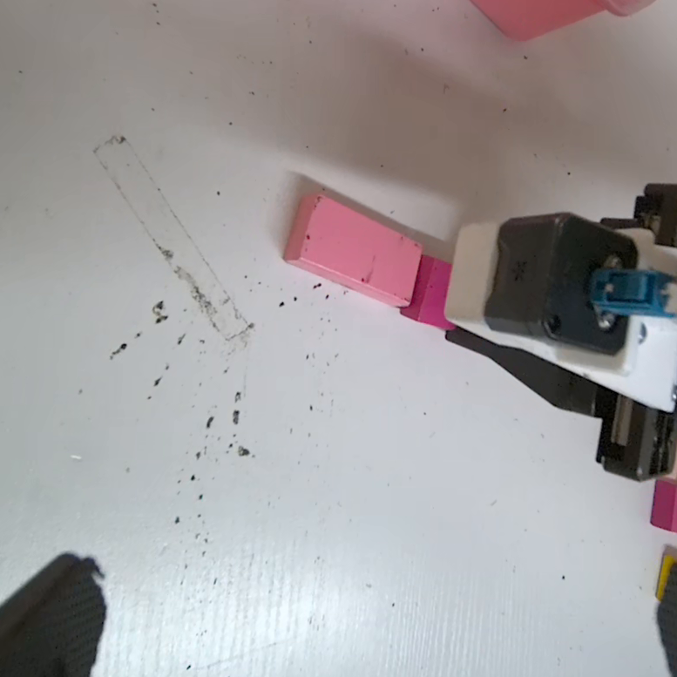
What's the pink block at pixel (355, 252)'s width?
Roughly 3.0 cm
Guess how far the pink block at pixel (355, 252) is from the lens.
Roughly 25.1 cm
